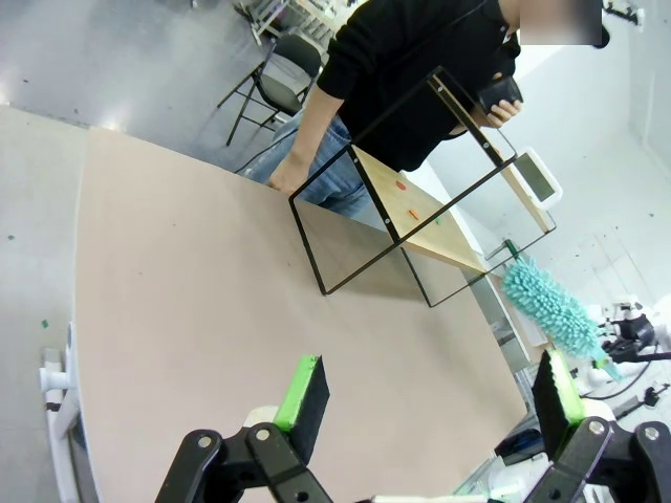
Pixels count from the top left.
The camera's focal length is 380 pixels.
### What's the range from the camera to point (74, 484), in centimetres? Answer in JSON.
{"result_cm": 71.3}

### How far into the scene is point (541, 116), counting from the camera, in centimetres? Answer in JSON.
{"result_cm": 235.1}

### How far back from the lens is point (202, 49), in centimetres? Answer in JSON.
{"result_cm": 244.8}

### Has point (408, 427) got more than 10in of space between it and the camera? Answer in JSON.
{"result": true}

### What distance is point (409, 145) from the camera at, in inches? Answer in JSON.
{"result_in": 32.0}

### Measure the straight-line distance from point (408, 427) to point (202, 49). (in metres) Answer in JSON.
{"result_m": 2.857}

